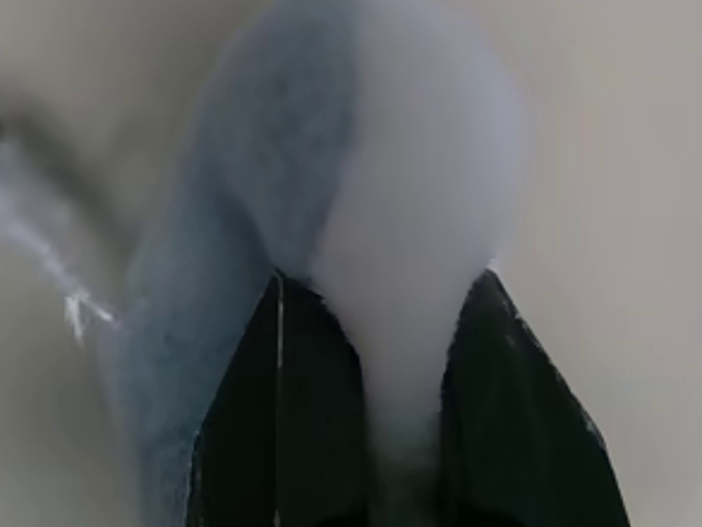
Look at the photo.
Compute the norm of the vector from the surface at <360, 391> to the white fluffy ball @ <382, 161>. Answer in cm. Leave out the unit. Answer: 2.8
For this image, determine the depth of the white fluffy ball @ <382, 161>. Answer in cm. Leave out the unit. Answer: 10.9
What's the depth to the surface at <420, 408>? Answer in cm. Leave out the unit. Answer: 9.9
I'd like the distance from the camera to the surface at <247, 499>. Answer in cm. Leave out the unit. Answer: 8.4
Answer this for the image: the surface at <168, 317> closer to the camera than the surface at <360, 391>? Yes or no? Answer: no
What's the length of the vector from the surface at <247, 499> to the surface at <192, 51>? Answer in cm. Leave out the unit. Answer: 8.5
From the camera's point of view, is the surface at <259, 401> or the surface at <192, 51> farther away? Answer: surface at <192, 51>
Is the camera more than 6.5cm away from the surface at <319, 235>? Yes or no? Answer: yes
